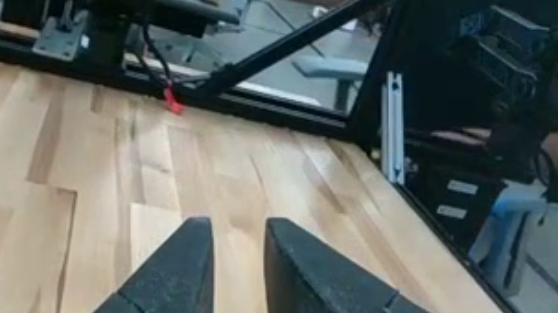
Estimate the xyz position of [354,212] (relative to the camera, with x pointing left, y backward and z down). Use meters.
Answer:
(-0.074, -0.636, 0.058)

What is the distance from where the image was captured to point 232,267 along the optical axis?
45.9cm

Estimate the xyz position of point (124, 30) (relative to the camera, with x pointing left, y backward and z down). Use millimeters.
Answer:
(190, -709, -155)

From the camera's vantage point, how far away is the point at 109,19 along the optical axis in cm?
69.8

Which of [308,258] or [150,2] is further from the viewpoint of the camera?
[150,2]

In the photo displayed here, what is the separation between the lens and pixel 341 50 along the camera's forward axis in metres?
0.847

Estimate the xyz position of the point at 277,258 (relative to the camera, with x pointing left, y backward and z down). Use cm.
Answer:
(0.1, -9.5, 1.6)

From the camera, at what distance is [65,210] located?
0.445m

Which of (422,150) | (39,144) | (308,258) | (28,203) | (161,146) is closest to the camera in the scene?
(308,258)

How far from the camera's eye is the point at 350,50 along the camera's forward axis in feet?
2.803

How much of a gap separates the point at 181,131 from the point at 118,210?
0.219m

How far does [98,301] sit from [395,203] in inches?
16.11

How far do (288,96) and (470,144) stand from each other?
0.278 metres

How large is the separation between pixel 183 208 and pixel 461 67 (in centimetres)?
54.8

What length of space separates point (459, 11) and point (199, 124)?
42.6 centimetres

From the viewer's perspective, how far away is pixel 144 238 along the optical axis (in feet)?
1.477

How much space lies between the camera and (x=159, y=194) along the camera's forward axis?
520mm

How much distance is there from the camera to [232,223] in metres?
0.522

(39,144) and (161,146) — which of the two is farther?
(161,146)

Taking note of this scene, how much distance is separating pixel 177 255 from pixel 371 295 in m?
0.028

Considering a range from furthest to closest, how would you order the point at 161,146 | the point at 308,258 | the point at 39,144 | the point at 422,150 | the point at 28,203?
the point at 422,150
the point at 161,146
the point at 39,144
the point at 28,203
the point at 308,258

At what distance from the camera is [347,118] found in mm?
858
